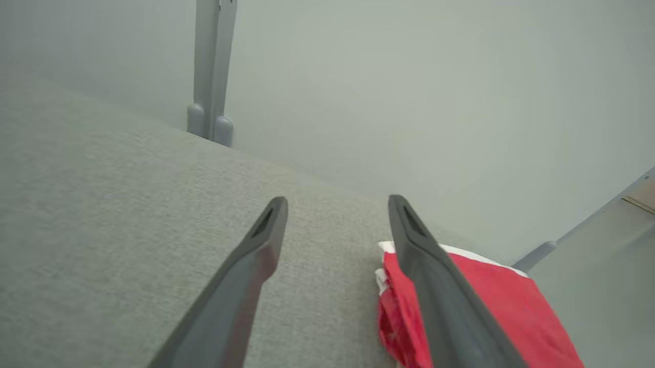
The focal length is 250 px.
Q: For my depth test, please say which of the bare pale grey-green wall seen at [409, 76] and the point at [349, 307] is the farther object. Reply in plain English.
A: I think the bare pale grey-green wall seen at [409, 76].
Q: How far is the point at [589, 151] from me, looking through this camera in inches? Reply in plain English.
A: 21.3 inches from the camera.
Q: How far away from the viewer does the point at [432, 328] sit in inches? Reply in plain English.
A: Around 2.6 inches.
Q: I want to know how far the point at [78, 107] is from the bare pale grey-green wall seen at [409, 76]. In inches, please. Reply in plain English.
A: roughly 19.9 inches
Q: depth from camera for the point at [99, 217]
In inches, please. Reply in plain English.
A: Estimated at 7.0 inches.
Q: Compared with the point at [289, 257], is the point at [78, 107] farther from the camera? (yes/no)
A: yes
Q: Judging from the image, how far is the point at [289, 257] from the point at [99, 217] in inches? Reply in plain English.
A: 5.7 inches
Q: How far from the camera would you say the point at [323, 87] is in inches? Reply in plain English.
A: About 20.5 inches from the camera.
